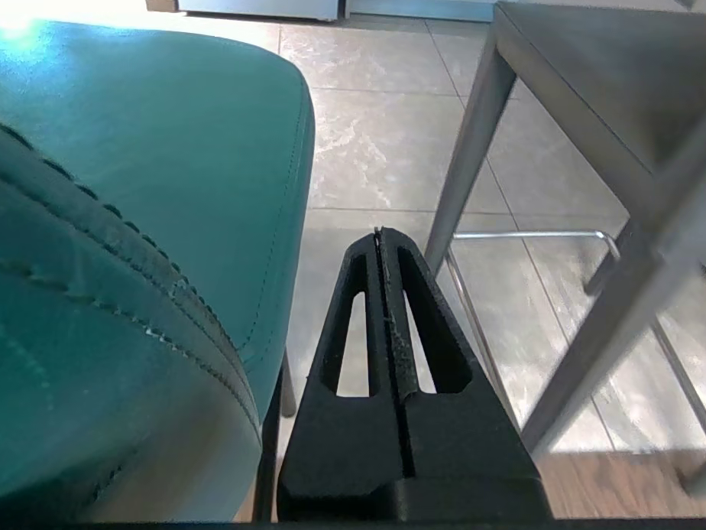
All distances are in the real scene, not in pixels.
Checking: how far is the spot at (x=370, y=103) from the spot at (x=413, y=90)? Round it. 19cm
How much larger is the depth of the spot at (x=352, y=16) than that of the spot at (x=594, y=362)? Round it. 155cm
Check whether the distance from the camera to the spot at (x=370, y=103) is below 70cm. nope
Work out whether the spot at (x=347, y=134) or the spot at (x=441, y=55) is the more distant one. the spot at (x=441, y=55)
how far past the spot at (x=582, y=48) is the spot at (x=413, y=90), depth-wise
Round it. 113cm
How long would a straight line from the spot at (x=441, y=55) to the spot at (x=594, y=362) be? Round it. 166cm
